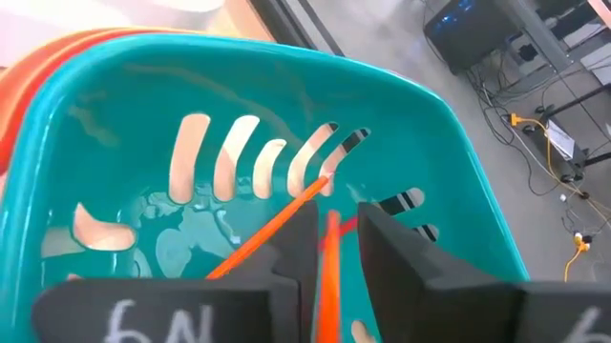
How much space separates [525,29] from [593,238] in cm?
184.4

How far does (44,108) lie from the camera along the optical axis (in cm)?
8.8

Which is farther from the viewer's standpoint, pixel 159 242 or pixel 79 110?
pixel 159 242

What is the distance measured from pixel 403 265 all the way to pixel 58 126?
0.102 meters

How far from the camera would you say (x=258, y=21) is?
283 mm

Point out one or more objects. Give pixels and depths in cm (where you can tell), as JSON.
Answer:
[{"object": "teal basket", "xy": [449, 181], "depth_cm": 20.6}, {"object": "orange pencil", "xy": [328, 272]}]

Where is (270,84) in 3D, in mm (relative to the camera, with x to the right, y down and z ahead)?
(-16, -41, 147)

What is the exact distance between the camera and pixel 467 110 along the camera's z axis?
242.1cm

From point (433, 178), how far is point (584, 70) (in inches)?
184.19

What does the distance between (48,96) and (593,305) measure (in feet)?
0.411

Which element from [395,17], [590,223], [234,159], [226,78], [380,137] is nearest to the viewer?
[226,78]

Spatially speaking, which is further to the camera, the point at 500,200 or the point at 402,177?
the point at 500,200

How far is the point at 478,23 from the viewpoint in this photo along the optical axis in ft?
7.757

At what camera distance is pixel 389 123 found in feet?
0.670

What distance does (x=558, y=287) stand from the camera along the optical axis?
0.036 metres

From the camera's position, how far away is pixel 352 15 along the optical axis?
2142 mm

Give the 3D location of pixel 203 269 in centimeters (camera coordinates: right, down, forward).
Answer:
(-5.8, 5.6, 17.6)

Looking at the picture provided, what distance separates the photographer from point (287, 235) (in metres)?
0.079
